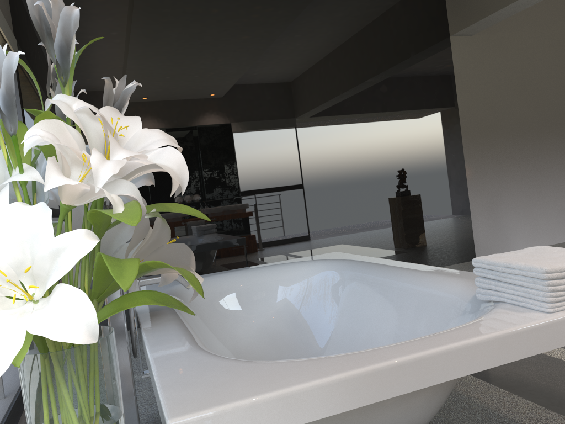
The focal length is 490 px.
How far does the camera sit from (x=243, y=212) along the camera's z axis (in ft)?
13.9

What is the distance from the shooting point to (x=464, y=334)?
1259 mm

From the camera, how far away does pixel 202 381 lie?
1.16 meters

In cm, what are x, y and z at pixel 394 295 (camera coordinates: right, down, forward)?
(51, 40, 224)

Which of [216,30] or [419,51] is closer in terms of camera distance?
[216,30]

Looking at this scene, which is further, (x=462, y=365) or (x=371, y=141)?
(x=371, y=141)

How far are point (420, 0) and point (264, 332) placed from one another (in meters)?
3.80

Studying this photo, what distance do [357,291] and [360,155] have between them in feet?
7.55

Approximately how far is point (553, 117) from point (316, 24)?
2.95 meters

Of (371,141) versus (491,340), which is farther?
(371,141)

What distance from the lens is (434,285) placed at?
200 centimetres

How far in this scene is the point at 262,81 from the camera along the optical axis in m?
4.33

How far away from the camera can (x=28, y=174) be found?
0.67 metres

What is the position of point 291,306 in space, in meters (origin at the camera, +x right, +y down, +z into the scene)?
(0.05, 0.58, 2.84)

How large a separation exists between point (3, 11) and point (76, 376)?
11.4 feet

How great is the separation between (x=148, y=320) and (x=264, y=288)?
1054 mm

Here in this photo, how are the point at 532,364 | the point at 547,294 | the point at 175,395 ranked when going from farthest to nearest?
the point at 532,364, the point at 547,294, the point at 175,395

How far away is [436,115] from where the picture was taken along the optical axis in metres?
4.93

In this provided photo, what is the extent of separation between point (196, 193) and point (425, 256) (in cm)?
235

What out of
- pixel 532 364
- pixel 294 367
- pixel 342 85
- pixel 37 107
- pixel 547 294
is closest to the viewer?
pixel 294 367

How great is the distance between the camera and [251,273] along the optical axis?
2.90 m

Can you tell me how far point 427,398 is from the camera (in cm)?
145

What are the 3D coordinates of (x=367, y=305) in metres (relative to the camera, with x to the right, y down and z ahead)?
(0.42, 0.49, 2.44)
